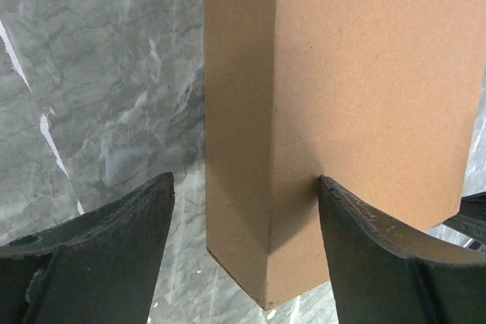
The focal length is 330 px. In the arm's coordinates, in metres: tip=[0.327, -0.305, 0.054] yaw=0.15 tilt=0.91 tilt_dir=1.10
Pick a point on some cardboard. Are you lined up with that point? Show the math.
Cardboard: pixel (345, 37)
Going straight down, the gripper lands at: (245, 181)
Error right in the image ≈ 0.035 m
Error up in the image ≈ 0.064 m
Image right, in the arm's axes = (cos(yaw), sin(yaw)) = (cos(0.15), sin(0.15)) = (0.989, 0.149)
Image up, in the arm's axes = (-sin(yaw), cos(yaw)) = (-0.149, 0.989)
Move = error right × image right + error up × image up = 0.035 × (0.989, 0.149) + 0.064 × (-0.149, 0.989) = (0.025, 0.069) m
Goal = tip + move = (0.327, -0.305) + (0.025, 0.069) = (0.352, -0.236) m
Length of the move = √(0.025² + 0.069²) = 0.073 m
Lined up (within 0.02 m)? 0.073 ≥ 0.02, so no
